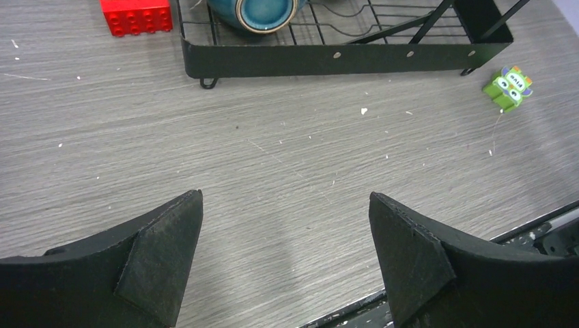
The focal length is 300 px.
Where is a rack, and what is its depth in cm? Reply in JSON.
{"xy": [364, 40], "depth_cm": 30.6}
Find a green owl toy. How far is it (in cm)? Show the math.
Pixel: (507, 89)
Edge pixels: (495, 74), (522, 100)
Span in the image = sqrt((522 - 495)^2 + (100 - 74)^2) = 37 px
True span ≈ 5.2 cm
Distance from the camera = focal length * true span / span in the image = 300 * 5.2 / 37 = 42.2 cm
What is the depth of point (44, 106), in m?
0.270
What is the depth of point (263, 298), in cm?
25.9
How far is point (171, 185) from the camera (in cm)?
27.4
